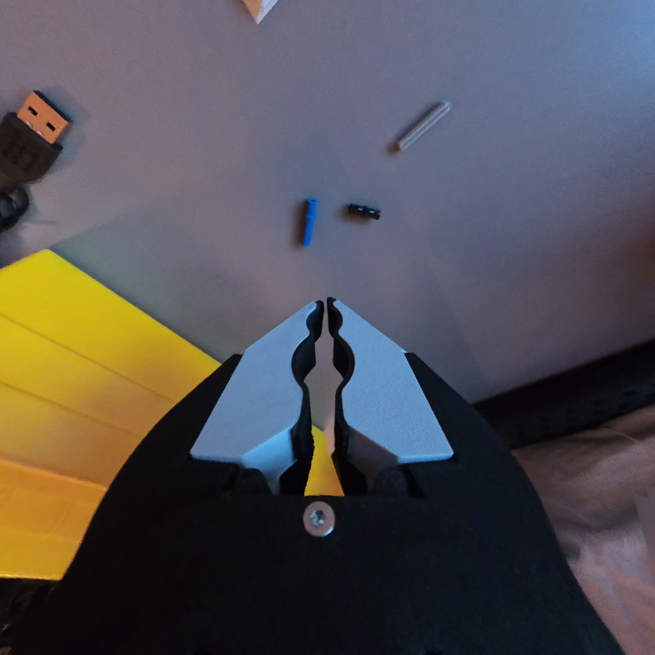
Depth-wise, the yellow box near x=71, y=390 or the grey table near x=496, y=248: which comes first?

the yellow box

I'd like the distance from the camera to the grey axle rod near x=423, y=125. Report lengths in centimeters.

around 11.9 cm

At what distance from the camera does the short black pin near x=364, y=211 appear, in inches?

around 5.5 in

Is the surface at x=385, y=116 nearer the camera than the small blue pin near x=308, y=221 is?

yes

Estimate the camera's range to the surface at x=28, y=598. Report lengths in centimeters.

around 369.2 cm

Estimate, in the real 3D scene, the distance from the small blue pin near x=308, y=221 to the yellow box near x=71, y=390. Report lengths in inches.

around 5.2 in

